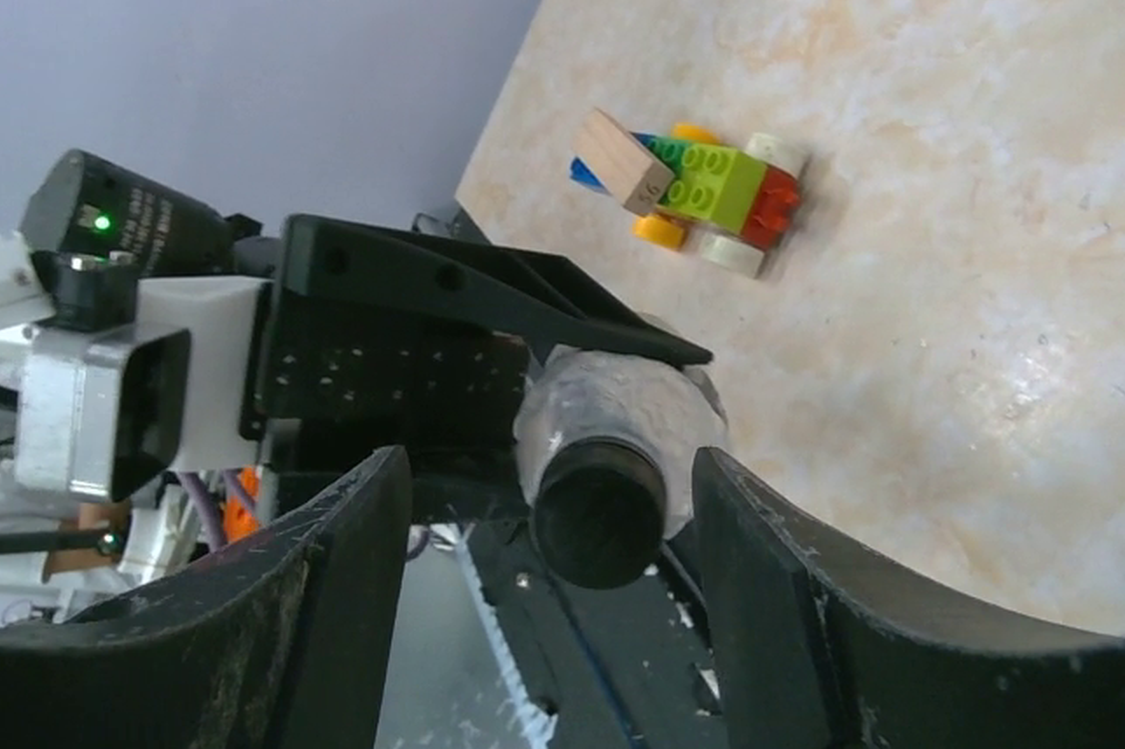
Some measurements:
If the photo were flipped upside down, which of the wooden block seen at (631,173) or the bottle seen at (621,414) would end up nearer the top edge? Answer: the bottle
Which fits the blank to make this false, closer to or farther from: 'the wooden block seen at (631,173) is ___ the camera than the bottle seen at (621,414)'? Answer: closer to
Moving the wooden block seen at (631,173) and the black cap seen at (601,496) only sideways so that one eclipses the other as seen from the camera, which gets eclipsed, the wooden block seen at (631,173) or the black cap seen at (601,496)? Answer: the wooden block
Counting pixel rows from the top of the image, which of the bottle seen at (621,414) or the wooden block seen at (631,173) has the higher row index? Answer: the bottle
